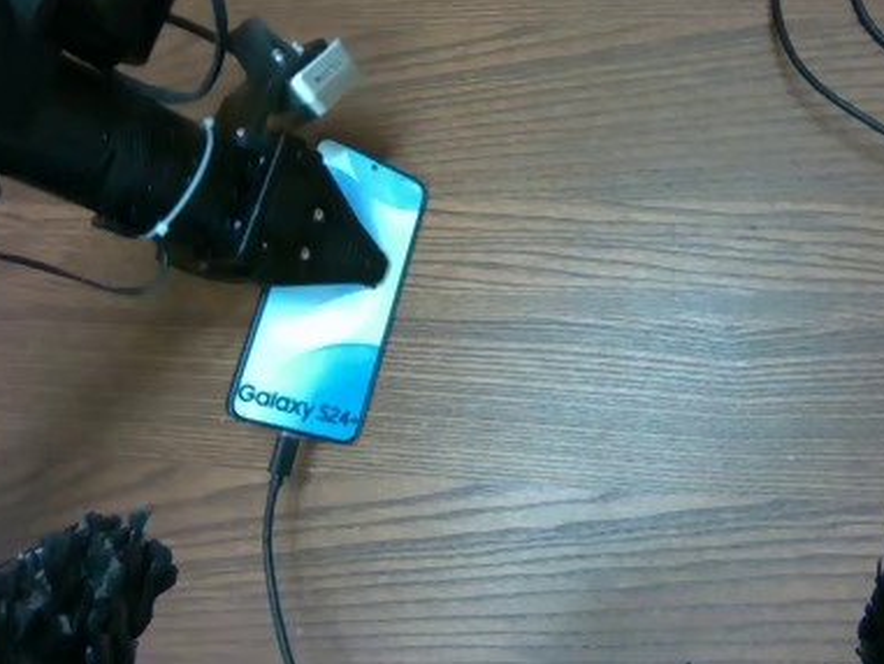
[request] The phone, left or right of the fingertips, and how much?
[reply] Around 0.111 metres to the left.
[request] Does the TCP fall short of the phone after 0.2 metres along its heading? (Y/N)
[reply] Y
